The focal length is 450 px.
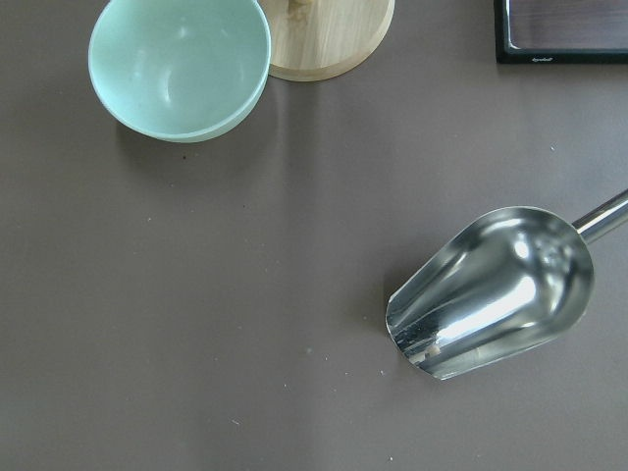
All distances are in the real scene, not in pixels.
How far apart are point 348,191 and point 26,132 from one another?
0.921ft

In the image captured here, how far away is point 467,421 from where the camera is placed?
1.125 ft

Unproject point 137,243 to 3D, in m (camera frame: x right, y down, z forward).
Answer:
(-0.145, 0.008, 0.371)

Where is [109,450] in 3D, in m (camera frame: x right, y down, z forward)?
(-0.159, 0.168, 0.349)

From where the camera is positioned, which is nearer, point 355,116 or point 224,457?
point 224,457

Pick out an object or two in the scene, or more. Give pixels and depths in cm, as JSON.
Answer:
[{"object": "metal scoop", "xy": [492, 293], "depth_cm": 32.2}]

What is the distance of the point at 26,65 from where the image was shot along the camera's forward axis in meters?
0.40

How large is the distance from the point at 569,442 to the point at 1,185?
19.60 inches

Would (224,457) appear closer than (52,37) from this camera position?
Yes

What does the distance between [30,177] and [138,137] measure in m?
0.10

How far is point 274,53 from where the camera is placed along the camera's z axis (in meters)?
0.38

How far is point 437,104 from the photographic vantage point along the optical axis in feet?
1.24

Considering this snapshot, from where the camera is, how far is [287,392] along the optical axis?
0.35 meters

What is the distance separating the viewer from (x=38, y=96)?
392 millimetres

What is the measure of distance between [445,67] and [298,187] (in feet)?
0.53

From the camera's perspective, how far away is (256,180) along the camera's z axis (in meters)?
0.38

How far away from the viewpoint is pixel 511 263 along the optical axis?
12.45 inches
